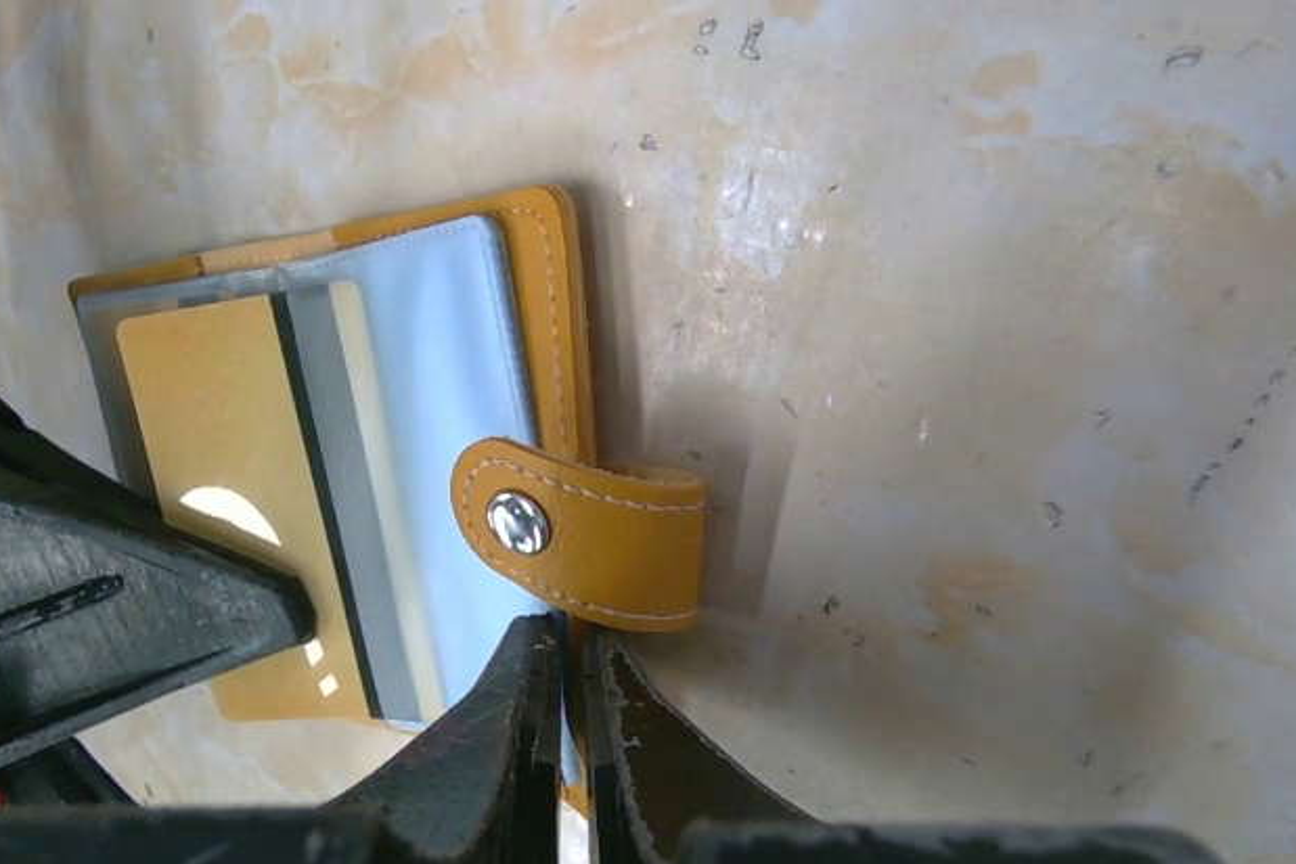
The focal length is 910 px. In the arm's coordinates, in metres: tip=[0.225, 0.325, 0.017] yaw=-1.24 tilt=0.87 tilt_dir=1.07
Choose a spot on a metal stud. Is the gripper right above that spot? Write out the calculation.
Metal stud: pixel (514, 513)
Spot straight below the gripper: (593, 623)
Error right in the picture ~ -0.003 m
Error up in the picture ~ 0.022 m
Picture right, in the arm's axes = (cos(yaw), sin(yaw)) = (cos(-1.24), sin(-1.24)) = (0.325, -0.946)
Picture up, in the arm's axes = (-sin(yaw), cos(yaw)) = (0.946, 0.325)
Move = error right * picture right + error up * picture up = -0.003 * (0.325, -0.946) + 0.022 * (0.946, 0.325) = (0.020, 0.010) m
Goal = tip + move = (0.225, 0.325) + (0.020, 0.010) = (0.245, 0.335) m
Length of the move = sqrt(0.020**2 + 0.010**2) = 0.022 m
Lined up (within 0.02 m)? 0.022 >= 0.02, so no
